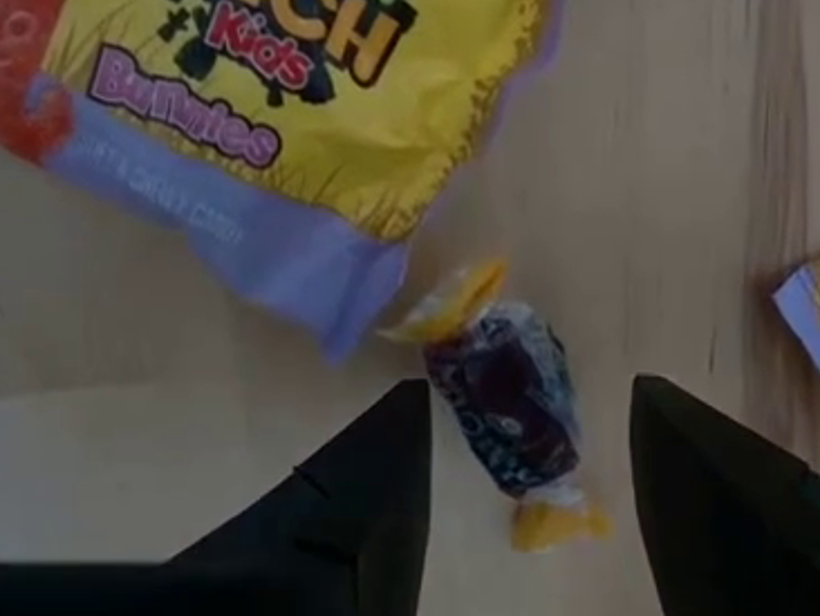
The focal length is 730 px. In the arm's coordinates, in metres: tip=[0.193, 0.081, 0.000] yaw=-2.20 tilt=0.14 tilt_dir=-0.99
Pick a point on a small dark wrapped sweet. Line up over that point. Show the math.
Small dark wrapped sweet: at (505, 404)
Where the gripper would land: (515, 402)
Error right in the picture: about -0.002 m
Error up in the picture: about 0.001 m
Picture right, in the arm's axes = (cos(yaw), sin(yaw)) = (cos(-2.20), sin(-2.20)) = (-0.589, -0.808)
Picture up, in the arm's axes = (-sin(yaw), cos(yaw)) = (0.808, -0.589)
Move = error right * picture right + error up * picture up = -0.002 * (-0.589, -0.808) + 0.001 * (0.808, -0.589) = (0.002, 0.001) m
Target = tip + move = (0.193, 0.081) + (0.002, 0.001) = (0.195, 0.082) m
Length of the move = sqrt(0.002^2 + 0.001^2) = 0.002 m
Lined up before moving (within 0.02 m)? 0.002 < 0.02, so yes
